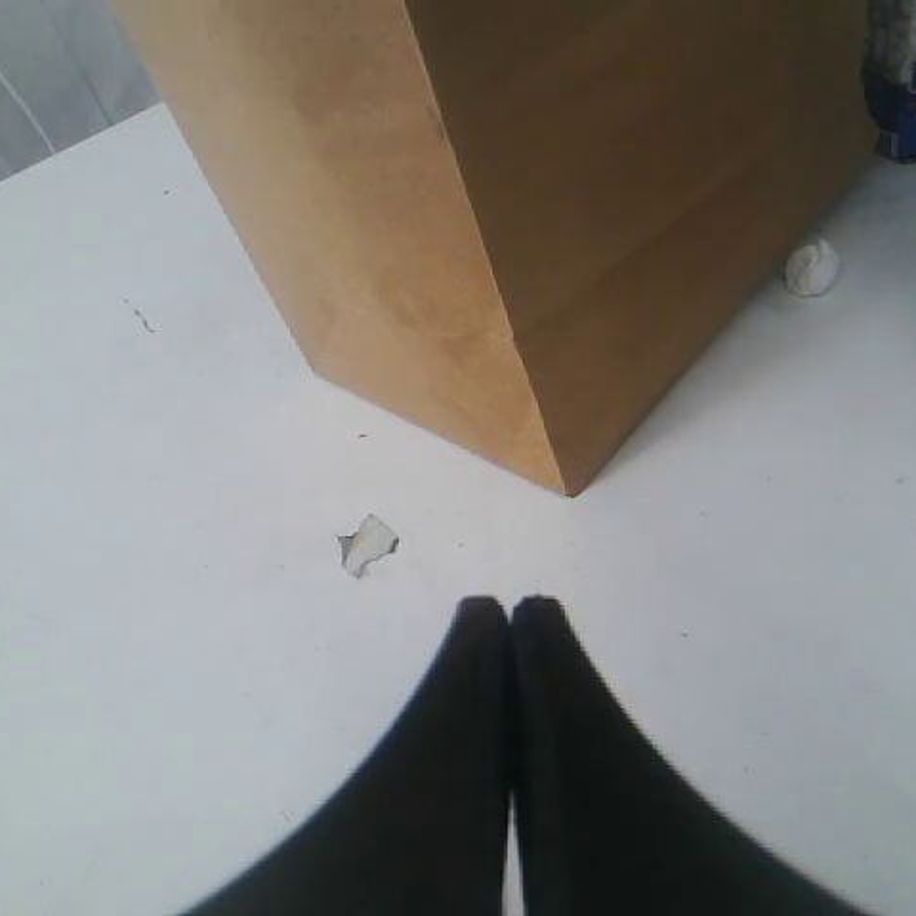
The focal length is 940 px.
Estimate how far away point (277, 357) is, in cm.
41.9
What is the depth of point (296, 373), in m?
0.41
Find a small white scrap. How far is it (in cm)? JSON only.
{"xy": [367, 546], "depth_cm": 32.4}
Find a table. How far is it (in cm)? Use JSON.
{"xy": [117, 382], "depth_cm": 43.6}
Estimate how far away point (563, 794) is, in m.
0.07
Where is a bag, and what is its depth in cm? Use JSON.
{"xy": [554, 289], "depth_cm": 26.3}
